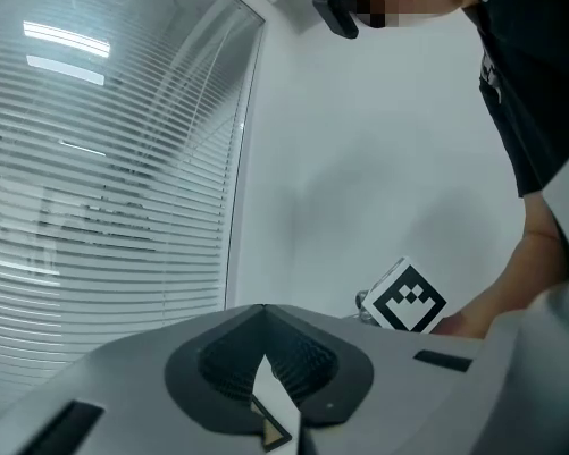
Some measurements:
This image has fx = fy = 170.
What's the depth to the point at <304, 288>? Give it in centimeters. Just the number.
66.3
Let me know whether the point at <377, 234> is farther from the camera than 30 centimeters.
yes
How far is the point at <339, 303> from me, looking through this camera? Give it in centimeters. Just the number.
57.5
